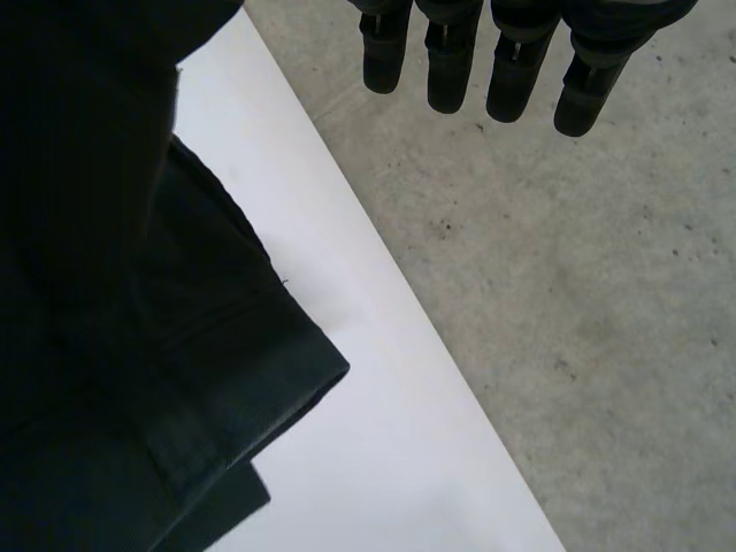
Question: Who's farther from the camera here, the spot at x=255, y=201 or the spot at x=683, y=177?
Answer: the spot at x=683, y=177

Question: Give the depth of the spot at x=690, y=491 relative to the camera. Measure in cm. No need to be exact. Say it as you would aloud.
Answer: forty-eight centimetres

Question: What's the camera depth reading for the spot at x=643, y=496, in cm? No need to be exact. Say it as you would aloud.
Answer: forty-nine centimetres

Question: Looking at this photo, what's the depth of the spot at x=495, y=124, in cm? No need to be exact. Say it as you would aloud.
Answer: fifty-one centimetres

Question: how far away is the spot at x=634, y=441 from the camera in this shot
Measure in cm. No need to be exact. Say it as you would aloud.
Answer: forty-nine centimetres

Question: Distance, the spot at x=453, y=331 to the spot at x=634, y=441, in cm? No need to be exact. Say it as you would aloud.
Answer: twenty-three centimetres

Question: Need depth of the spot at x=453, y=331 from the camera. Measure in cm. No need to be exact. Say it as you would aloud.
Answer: fifty-five centimetres

